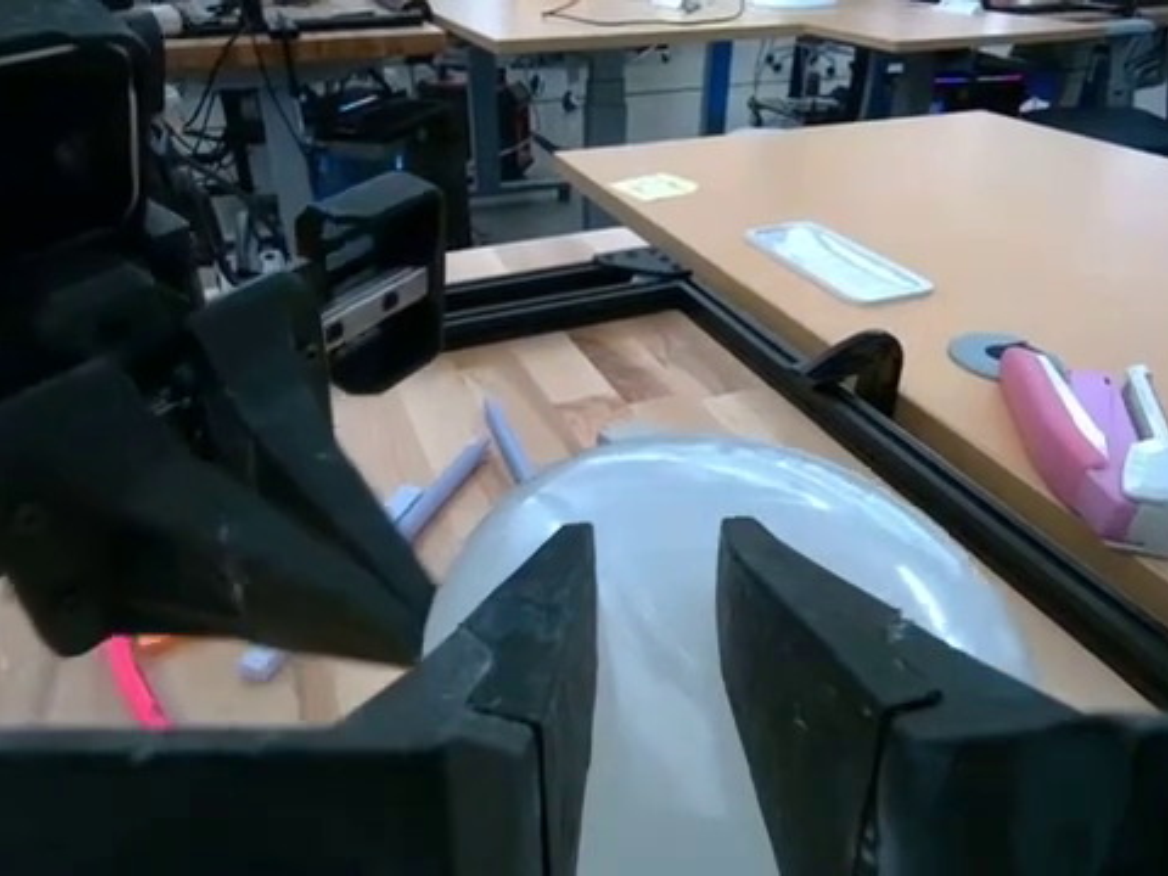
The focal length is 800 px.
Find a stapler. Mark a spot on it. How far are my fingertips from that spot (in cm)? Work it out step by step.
Where the fingertips would meet: pixel (648, 569), depth ≈ 10.9 cm
Stapler: pixel (1096, 429), depth ≈ 42.0 cm
Forward = object depth - fingertip depth = 42.0 - 10.9 = 31.1 cm
Right of the fingertips ≈ 26.9 cm
Down from the fingertips ≈ -2.1 cm
Distance = √(forward² + right² + down²) = √(31.1² + 26.9² + (-2.1)²) = 41.2 cm
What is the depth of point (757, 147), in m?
1.020
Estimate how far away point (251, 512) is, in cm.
13.5
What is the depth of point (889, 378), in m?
0.501
